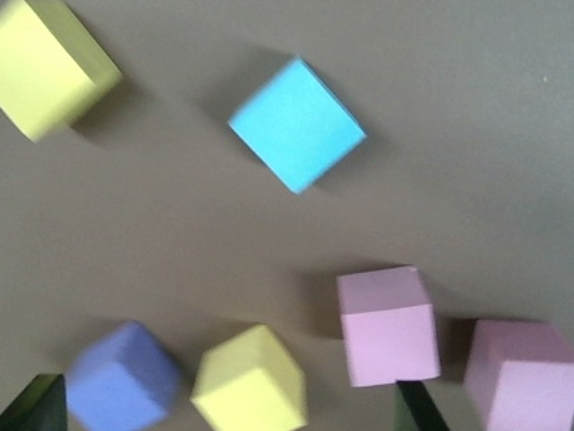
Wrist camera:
Is it untrue that the yellow block at <248, 387> is not right of the purple block at <119, 381>? yes
From the camera's view, which way, right or left, would the gripper need to slide to meet the purple block at <119, 381>? left
